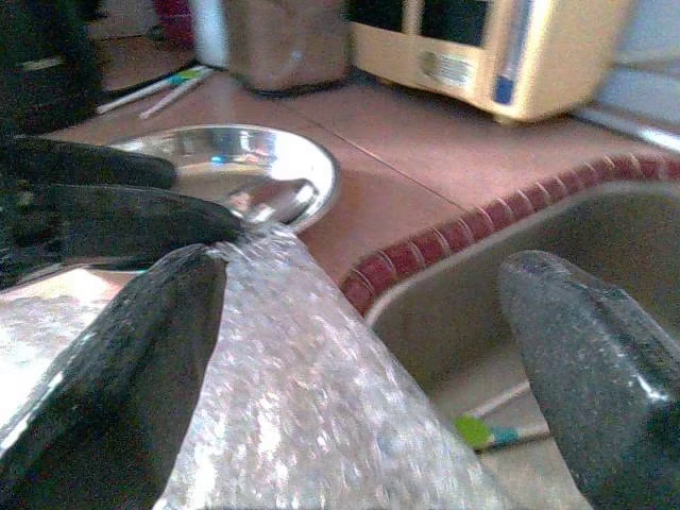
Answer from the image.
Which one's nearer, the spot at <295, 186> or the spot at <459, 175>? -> The spot at <295, 186>
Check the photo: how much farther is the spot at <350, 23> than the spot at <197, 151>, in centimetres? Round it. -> 14 centimetres
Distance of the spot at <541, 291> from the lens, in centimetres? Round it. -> 8 centimetres
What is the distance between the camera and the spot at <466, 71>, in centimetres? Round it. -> 34 centimetres
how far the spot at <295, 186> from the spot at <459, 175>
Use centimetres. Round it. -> 12 centimetres
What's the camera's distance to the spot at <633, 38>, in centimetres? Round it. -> 37 centimetres
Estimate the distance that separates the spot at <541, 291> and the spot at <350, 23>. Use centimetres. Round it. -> 41 centimetres
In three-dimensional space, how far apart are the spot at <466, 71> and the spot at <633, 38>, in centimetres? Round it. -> 17 centimetres
